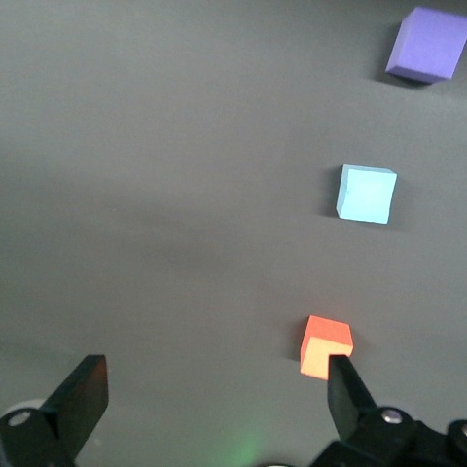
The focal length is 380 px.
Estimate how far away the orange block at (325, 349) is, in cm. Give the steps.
Actual size ≈ 8.7 cm
Endpoints: (319, 379), (333, 320)
Apparent size = √((333 - 319)² + (379 - 320)²) = 61 px
Depth = focal length × actual size / apparent size = 380 × 8.7 / 61 = 54.2 cm
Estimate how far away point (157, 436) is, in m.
0.69
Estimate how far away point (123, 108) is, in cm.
53.8
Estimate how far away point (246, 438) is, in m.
0.66
